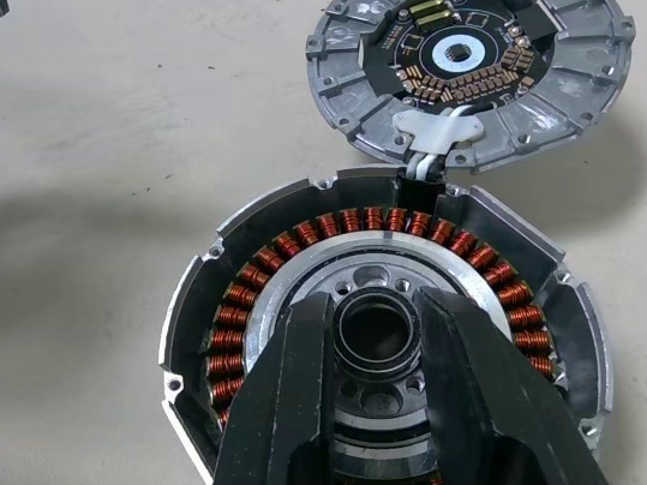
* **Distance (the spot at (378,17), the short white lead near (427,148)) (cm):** 5.2
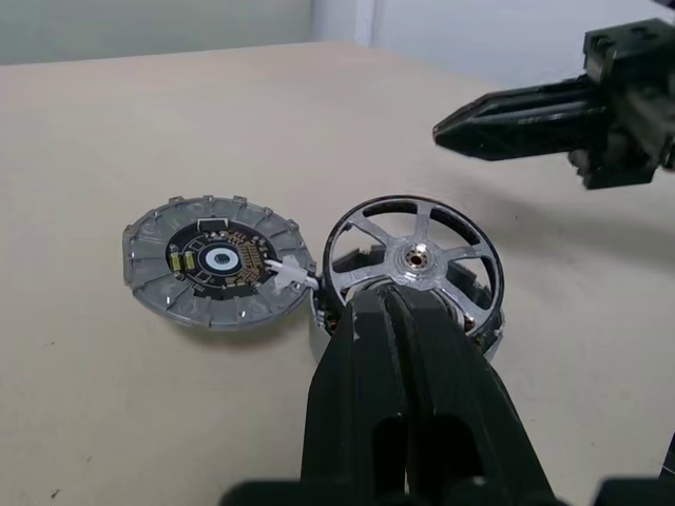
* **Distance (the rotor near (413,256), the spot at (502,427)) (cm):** 10.2
